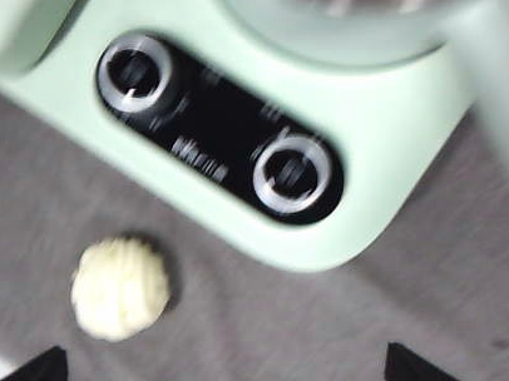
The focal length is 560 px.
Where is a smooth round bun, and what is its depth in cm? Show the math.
Location: (119, 287)
Edges: (105, 239), (132, 335)
Size in pixels = √((132 - 105)² + (335 - 239)²) = 100 px
True size ≈ 5.5 cm
Depth = focal length · true size / size in pixels = 560 · 5.5 / 100 = 30.8 cm
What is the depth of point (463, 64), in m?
0.210
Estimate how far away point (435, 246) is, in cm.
31.5
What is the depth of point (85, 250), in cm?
33.7
